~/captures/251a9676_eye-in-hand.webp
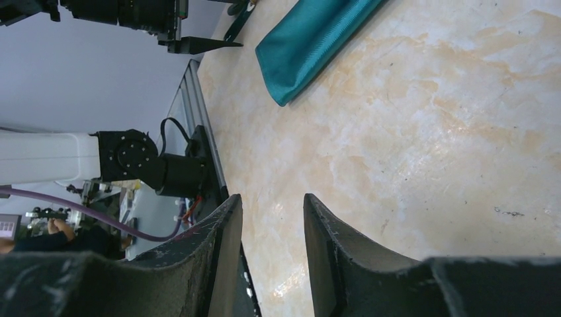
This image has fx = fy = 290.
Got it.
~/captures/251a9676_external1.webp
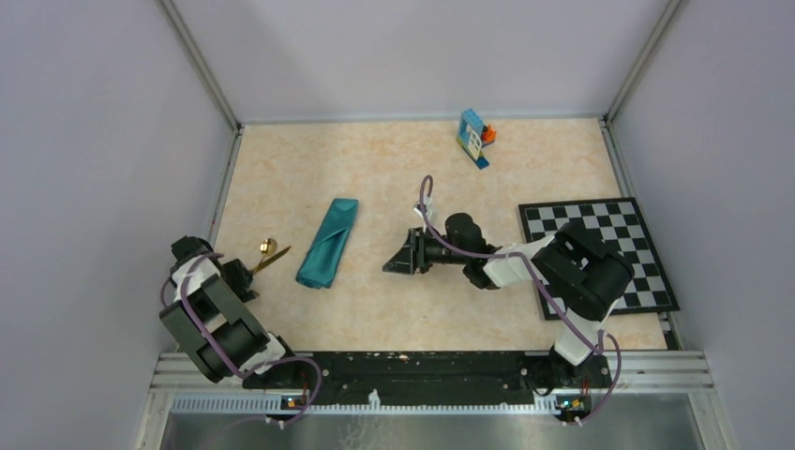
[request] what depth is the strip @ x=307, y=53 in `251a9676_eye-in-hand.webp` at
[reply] 264 mm
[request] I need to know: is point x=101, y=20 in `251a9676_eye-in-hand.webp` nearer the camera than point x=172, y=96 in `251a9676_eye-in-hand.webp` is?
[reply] yes
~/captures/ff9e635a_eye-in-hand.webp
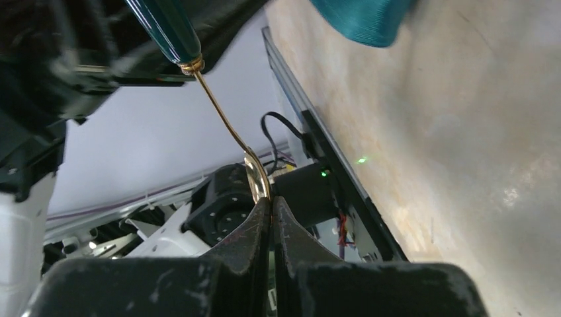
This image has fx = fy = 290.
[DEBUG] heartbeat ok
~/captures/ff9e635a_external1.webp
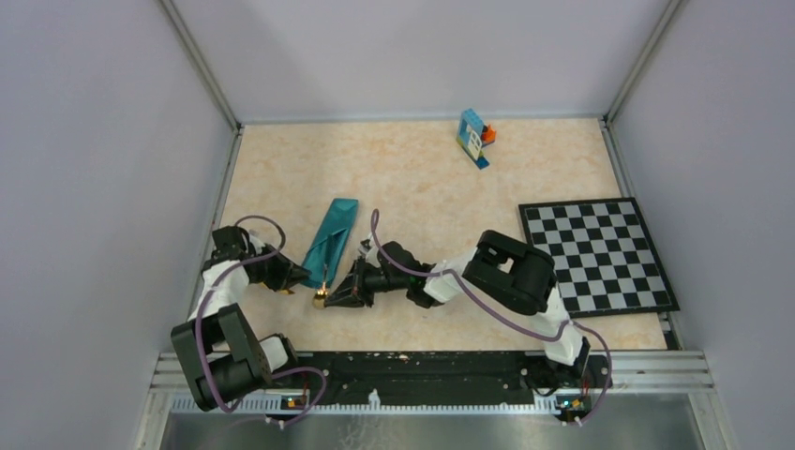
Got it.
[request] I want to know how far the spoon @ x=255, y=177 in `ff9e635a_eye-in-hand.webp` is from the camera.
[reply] 148 mm
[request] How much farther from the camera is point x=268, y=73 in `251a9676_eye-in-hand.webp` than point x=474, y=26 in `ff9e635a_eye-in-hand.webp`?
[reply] 216 mm
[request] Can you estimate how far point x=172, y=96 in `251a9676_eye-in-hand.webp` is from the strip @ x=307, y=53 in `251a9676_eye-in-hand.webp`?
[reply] 496 mm
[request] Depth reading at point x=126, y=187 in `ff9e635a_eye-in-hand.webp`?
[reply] 641 mm
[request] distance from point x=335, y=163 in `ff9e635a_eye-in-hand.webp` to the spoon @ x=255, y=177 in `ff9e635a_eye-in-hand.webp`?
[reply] 149 mm
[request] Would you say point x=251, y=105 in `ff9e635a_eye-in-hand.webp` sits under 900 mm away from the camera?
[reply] yes
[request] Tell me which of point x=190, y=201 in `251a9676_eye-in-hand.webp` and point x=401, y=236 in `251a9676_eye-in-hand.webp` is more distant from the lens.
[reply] point x=190, y=201 in `251a9676_eye-in-hand.webp`
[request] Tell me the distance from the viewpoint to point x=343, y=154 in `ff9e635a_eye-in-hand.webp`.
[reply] 269 mm
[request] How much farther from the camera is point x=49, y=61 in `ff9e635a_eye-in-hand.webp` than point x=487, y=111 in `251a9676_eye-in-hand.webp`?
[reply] 36 mm
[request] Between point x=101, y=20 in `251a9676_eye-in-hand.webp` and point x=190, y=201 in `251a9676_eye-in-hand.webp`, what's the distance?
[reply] 270 mm
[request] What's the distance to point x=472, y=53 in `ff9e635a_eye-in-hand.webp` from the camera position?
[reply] 84 mm
